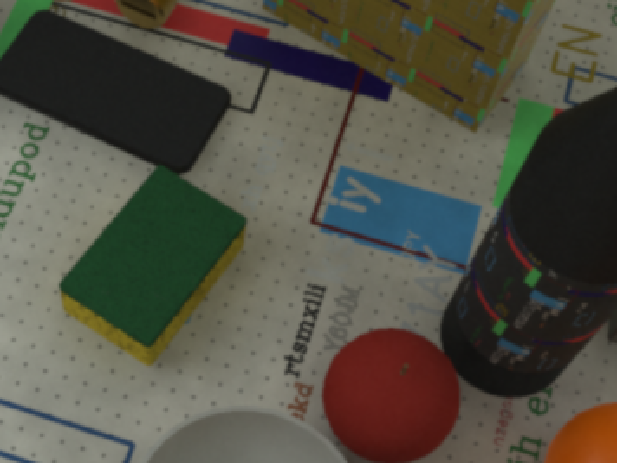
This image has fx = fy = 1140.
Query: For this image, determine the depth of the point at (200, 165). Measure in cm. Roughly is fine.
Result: The point at (200, 165) appears at a camera distance of 72 cm.
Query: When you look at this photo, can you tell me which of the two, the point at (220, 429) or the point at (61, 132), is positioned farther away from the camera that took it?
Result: Given the point at (220, 429) and the point at (61, 132), the farther one from the lens is the point at (61, 132).
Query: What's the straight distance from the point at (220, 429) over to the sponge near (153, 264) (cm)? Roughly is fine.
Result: The actual distance between the point at (220, 429) and the sponge near (153, 264) is close to 10 cm.
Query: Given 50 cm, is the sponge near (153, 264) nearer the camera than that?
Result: No
